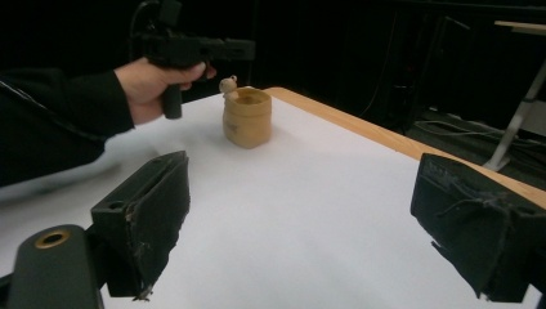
Operator: In this image, is the small rounded wooden knob at column 228, row 84 over 100 centimeters away from the camera?
Robot: no
Operator: What's the camera's distance to the wooden cup at column 246, row 116 (centimeters)? Reply in plain English.
Robot: The wooden cup at column 246, row 116 sits 42.3 centimeters from the camera.
Operator: Let me know the depth of the surface at column 223, row 151. Use centimeters. Reply in plain English.
Robot: Looking through the camera, the surface at column 223, row 151 is about 44.5 centimeters away.
Operator: Range to the surface at column 28, row 153 (centimeters)? Reply in plain English.
Robot: The distance between the lens and the surface at column 28, row 153 is 29.1 centimeters.
Operator: Which one is closer to the lens, the surface at column 538, row 198 or the surface at column 37, row 85, in this image? Reply in plain English.
Robot: For the surface at column 538, row 198 versus the surface at column 37, row 85, closer to the camera is the surface at column 37, row 85.
Operator: Which of the surface at column 475, row 162 and the surface at column 95, row 110 is at the front, depth-wise? Reply in plain English.
Robot: Between the surface at column 475, row 162 and the surface at column 95, row 110, the one that comes first in depth is the surface at column 95, row 110.
Operator: How far is the surface at column 460, row 31 from where the picture was taken (centimeters)? Reply in plain English.
Robot: The distance from the camera to the surface at column 460, row 31 is 180.2 centimeters.
Operator: In the actual world, the wooden cup at column 246, row 116 is how far from the surface at column 538, row 198 (centimeters)? Reply in plain English.
Robot: The distance from the wooden cup at column 246, row 116 to the surface at column 538, row 198 is 42.9 centimeters.
